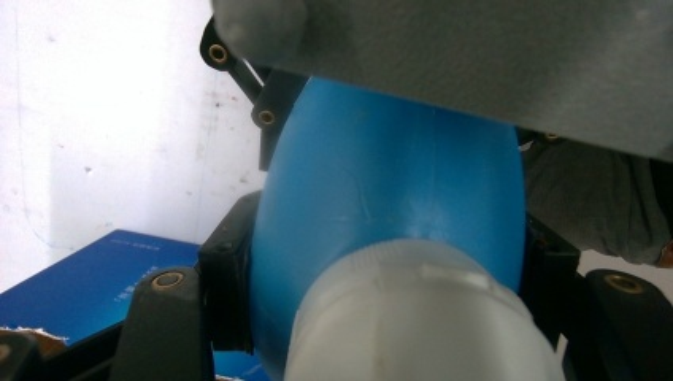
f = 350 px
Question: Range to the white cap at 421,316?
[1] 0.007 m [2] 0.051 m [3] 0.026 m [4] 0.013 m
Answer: [2]

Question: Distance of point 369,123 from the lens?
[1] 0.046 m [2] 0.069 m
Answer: [2]

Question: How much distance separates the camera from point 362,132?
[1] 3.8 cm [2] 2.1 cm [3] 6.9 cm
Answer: [3]

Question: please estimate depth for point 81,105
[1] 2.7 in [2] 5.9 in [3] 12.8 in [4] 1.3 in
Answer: [3]

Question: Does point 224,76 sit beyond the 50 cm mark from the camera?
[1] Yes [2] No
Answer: [2]

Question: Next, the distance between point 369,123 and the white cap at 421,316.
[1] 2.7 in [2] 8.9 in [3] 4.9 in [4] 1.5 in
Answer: [4]

